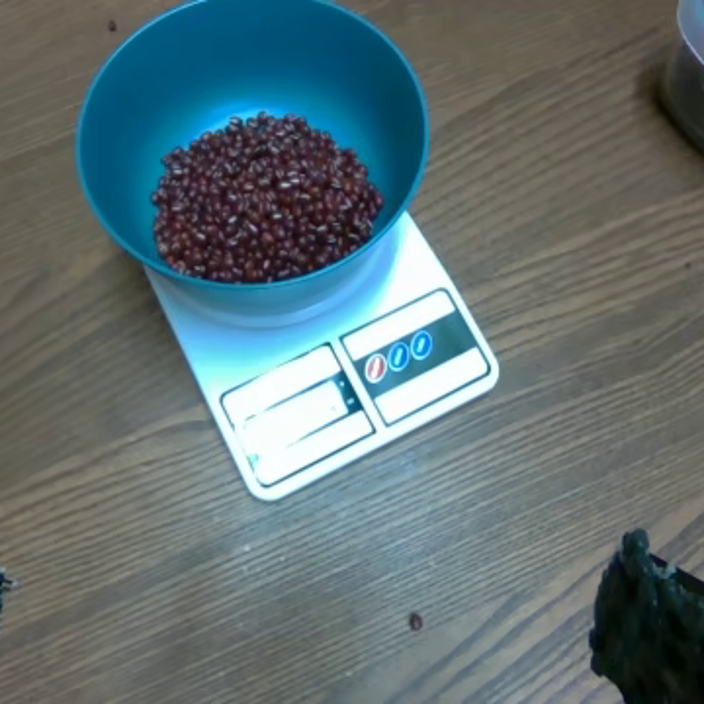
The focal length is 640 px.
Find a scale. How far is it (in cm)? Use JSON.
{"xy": [329, 374], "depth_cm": 34.8}
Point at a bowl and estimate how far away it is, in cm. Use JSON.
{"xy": [229, 59], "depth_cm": 35.3}
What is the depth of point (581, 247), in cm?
39.1
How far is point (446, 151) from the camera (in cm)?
41.6
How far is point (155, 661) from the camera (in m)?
0.321
